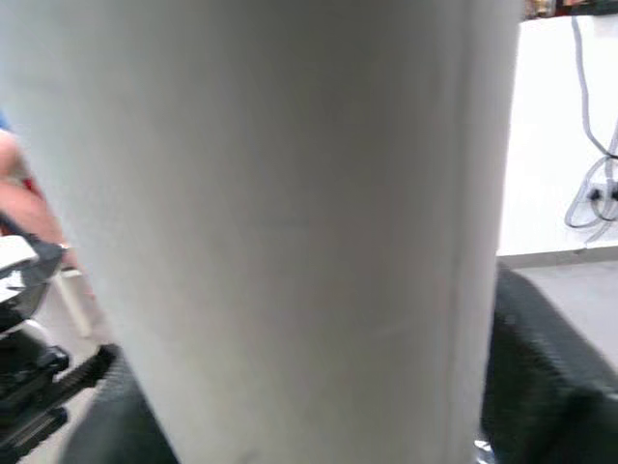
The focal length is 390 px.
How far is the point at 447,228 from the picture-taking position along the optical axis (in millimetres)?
42

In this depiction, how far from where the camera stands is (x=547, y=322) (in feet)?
0.20

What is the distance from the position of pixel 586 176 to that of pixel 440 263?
4.233ft

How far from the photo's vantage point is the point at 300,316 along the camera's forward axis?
0.140 feet

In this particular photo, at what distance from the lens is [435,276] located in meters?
0.04

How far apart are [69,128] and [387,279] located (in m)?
0.04

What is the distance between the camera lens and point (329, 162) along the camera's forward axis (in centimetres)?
3.6

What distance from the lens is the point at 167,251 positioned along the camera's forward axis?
0.129ft

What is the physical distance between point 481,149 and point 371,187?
1.3 centimetres

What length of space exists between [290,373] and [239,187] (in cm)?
2.3

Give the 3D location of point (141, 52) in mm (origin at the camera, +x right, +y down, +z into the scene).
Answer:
(-14, -15, 32)

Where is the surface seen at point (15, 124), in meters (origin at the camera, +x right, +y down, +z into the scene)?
(-0.029, -0.010, 0.038)

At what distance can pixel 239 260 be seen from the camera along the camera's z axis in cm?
3.9

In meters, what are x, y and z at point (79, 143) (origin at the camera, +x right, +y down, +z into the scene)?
(-0.022, -0.008, 0.036)

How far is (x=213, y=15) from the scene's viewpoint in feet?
0.10

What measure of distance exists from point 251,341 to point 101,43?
0.03 meters

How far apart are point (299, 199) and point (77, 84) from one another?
0.02 meters

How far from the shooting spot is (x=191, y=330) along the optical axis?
43mm
